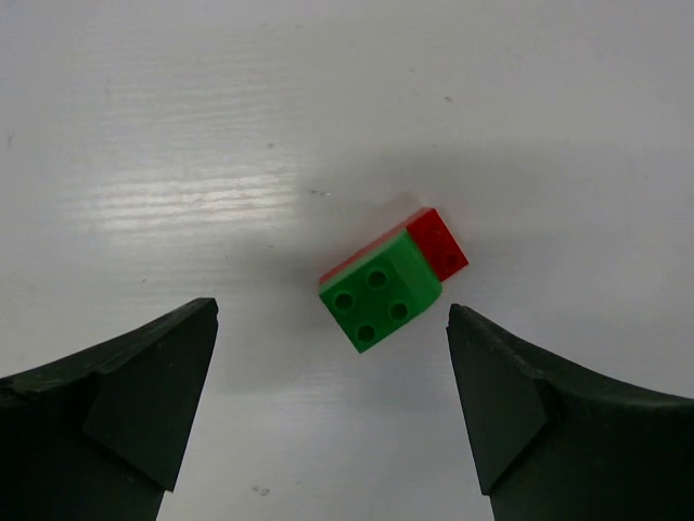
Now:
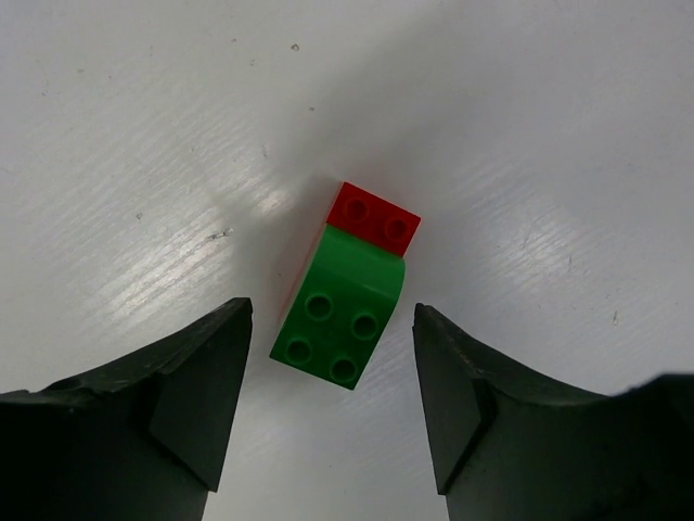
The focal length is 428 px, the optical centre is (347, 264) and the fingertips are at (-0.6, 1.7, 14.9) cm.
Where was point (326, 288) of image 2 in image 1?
[388, 270]
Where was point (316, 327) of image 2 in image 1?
[365, 292]
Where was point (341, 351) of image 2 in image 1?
[371, 319]
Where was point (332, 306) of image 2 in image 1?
[386, 283]
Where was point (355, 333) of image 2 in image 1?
[389, 312]
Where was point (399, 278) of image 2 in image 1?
[436, 294]
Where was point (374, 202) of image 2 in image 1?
[445, 234]
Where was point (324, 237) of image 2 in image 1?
[401, 237]
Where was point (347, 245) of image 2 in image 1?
[412, 251]
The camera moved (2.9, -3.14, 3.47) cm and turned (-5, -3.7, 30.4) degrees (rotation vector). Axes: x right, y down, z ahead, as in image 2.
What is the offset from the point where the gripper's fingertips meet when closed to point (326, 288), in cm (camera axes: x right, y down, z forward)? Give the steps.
Same point in image 1: (388, 270)
Lens distortion: small
With the camera's turn undone = (388, 270) rotated by (5, 3.7, -30.4) degrees = (403, 205)
Parallax in y = 205 - 288 = -83 px
Pixels from centre = 205 - 264 = -59 px
Depth = (focal length × move down - pixels from centre × move ahead) / parallax = (428 × (-3.14) - (-59) × 3.47) / (-83) = (-1343.92 - (-204.73)) / (-83) = -1139.19 / (-83) = 13.7 cm
Right of the camera = (x - centre x) × depth / focal length = (326 - 347) × 13.7 / 428 = -0.7 cm
Down from the camera = (y - centre y) × depth / focal length = (288 - 264) × 13.7 / 428 = 0.8 cm
Offset = (right, down, depth) - fingertips = (-0.7, 0.8, 13.7) - (-0.6, 1.7, 14.9) = (-0.1, -0.9, -1.2) cm
Between the fingers? maybe
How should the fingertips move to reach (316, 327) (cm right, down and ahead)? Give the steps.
Same point in image 1: (365, 292)
Lens distortion: small
With the camera's turn undone = (365, 292) rotated by (5, 3.7, -30.4) degrees = (394, 236)
Parallax in y = 236 - 327 = -91 px
Pixels from centre = 236 - 264 = -28 px
Depth = (focal length × move down - pixels from centre × move ahead) / parallax = (428 × (-3.14) - (-28) × 3.47) / (-91) = (-1343.92 - (-97.16)) / (-91) = -1246.76 / (-91) = 13.7 cm
Right of the camera = (x - centre x) × depth / focal length = (316 - 347) × 13.7 / 428 = -1.0 cm
Down from the camera = (y - centre y) × depth / focal length = (327 - 264) × 13.7 / 428 = 2.0 cm
Offset = (right, down, depth) - fingertips = (-1.0, 2.0, 13.7) - (-0.6, 1.7, 14.9) = (-0.4, 0.3, -1.2) cm
Between the fingers? yes
